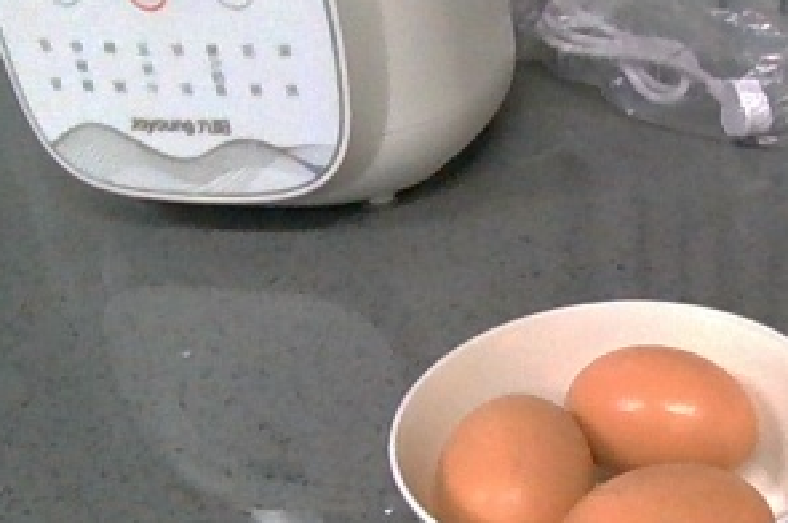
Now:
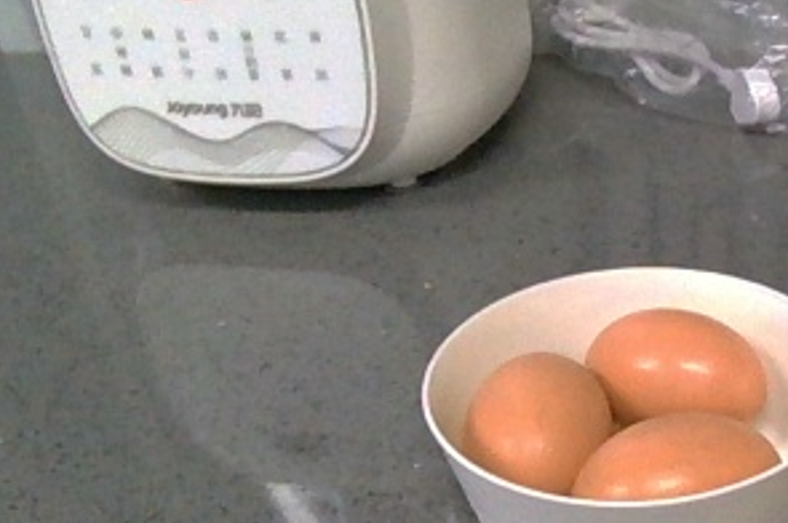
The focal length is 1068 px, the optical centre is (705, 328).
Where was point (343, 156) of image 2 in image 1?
[316, 174]
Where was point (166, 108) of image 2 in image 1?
[131, 124]
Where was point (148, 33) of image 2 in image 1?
[110, 46]
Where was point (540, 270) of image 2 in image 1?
[522, 294]
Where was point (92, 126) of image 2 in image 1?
[53, 143]
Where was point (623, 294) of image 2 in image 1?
[605, 330]
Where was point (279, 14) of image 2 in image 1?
[246, 27]
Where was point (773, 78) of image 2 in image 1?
[764, 89]
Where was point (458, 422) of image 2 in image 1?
[427, 476]
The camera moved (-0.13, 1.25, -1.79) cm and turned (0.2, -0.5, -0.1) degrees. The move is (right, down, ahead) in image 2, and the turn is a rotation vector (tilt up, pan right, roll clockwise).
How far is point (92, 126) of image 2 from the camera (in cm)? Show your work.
Match in image 1: (53, 143)
Lens distortion: too large to triangulate
Estimated depth: about 47.3 cm
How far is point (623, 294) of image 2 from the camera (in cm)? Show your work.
Match in image 1: (605, 330)
Lens distortion: small
With the camera's turn undone = (605, 330) rotated by (-0.2, 0.5, 0.1) degrees = (614, 334)
Parallax in y = 334 - 294 = 40 px
Pixels from centre = 334 - 328 = 6 px
Depth = (focal length * move down - pixels from centre * move ahead) / parallax = (1068 * 1.25 - 6 * (-1.79)) / 40 = (1335 - (-10.74)) / 40 = 1345.74 / 40 = 33.6 cm
